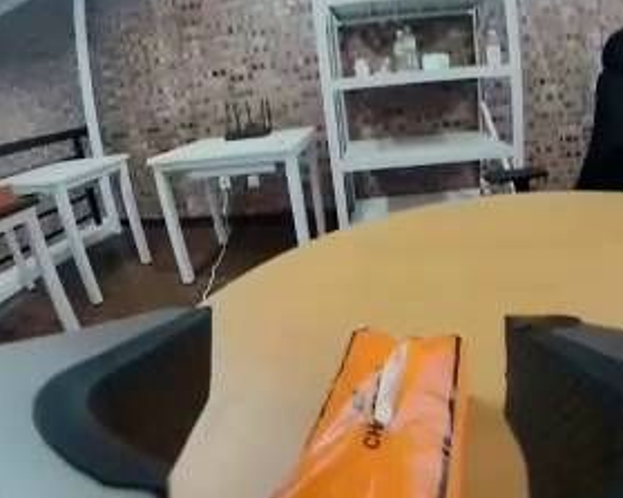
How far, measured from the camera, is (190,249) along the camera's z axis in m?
2.168

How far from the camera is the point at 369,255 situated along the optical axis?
0.481 metres

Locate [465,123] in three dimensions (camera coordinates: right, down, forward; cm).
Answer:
(93.9, -73.0, 180.1)

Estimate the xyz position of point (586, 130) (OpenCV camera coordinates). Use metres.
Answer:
(1.754, -0.657, 1.629)

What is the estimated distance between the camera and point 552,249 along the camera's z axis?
40.2 centimetres

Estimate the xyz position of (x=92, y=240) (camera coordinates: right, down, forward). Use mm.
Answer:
(-1677, 8, 2455)

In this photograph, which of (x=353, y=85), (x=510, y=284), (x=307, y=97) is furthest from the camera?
(x=307, y=97)

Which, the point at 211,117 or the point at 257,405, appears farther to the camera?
the point at 211,117

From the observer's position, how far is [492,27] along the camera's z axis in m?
1.475

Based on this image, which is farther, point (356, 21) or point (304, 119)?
point (304, 119)

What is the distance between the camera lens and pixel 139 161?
246.7 cm

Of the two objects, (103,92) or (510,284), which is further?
(103,92)

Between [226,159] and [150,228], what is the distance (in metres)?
1.445

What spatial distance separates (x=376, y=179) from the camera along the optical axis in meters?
2.071

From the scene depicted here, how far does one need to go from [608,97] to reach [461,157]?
0.743m

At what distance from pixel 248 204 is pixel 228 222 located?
0.208 m

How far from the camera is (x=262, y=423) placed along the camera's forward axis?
27.8 centimetres

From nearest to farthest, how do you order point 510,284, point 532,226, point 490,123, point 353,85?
point 510,284 < point 532,226 < point 353,85 < point 490,123

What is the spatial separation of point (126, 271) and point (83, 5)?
77.96 inches

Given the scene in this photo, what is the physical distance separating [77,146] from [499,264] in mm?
2927

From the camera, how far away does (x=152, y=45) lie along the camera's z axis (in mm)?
2028

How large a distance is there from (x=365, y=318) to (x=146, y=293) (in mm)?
1682

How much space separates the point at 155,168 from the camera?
5.098 feet
